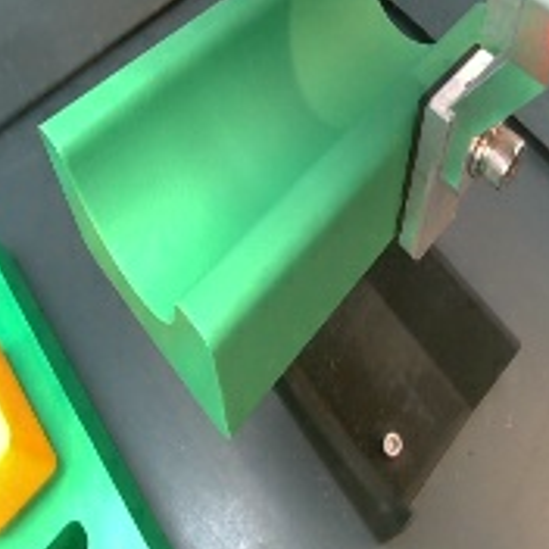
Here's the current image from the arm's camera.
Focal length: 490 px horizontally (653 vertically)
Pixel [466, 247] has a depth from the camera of 12.4 inches.
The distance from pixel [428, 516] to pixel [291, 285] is 8.1 inches.
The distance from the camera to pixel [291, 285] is 4.1 inches.
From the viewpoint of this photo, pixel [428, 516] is 10.5 inches away.
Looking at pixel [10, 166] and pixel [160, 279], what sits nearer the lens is pixel [160, 279].
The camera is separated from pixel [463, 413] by 10.8 inches.
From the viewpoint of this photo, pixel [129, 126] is 4.8 inches away.
